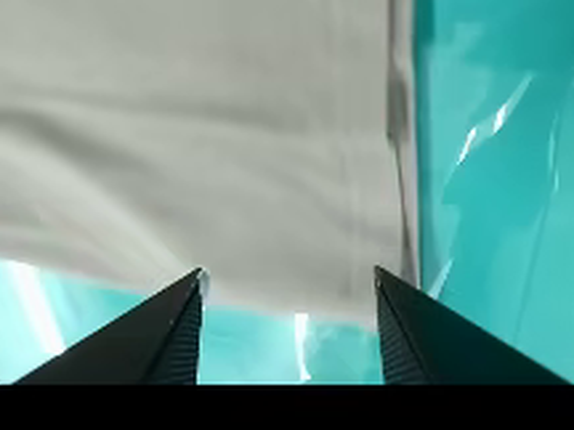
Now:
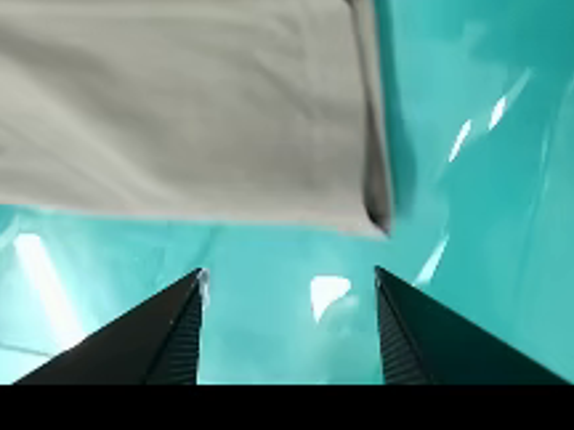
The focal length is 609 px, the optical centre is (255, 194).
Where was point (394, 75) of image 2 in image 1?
[434, 195]
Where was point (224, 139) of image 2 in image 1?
[265, 231]
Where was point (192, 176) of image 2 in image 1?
[230, 259]
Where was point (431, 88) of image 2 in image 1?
[468, 209]
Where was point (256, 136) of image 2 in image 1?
[297, 232]
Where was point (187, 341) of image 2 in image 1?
on the gripper
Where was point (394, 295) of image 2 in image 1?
on the gripper
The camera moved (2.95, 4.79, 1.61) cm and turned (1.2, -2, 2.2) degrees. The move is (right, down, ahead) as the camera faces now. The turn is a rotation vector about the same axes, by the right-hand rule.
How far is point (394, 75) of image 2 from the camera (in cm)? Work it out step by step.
Same point in image 1: (434, 195)
Lens distortion: small
Without the rotation = (434, 195) rotated by (-1.2, 2, -2.2) degrees = (458, 200)
Shift in y = 200 − 75 = 125 px
Pixels from centre = 200 − 194 = 6 px
Depth = (focal length × move down − pixels from centre × move ahead) / shift = (609 × 4.79 − 6 × 1.61) / 125 = (2917.11 − 9.66) / 125 = 2907.45 / 125 = 23.3 cm
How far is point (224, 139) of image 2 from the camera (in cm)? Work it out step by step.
Same point in image 1: (265, 231)
Lens distortion: small
Without the rotation = (265, 231) rotated by (-1.2, 2, -2.2) degrees = (288, 243)
Shift in y = 243 − 139 = 104 px
Pixels from centre = 243 − 194 = 49 px
Depth = (focal length × move down − pixels from centre × move ahead) / shift = (609 × 4.79 − 49 × 1.61) / 104 = (2917.11 − 78.89) / 104 = 2838.22 / 104 = 27.3 cm
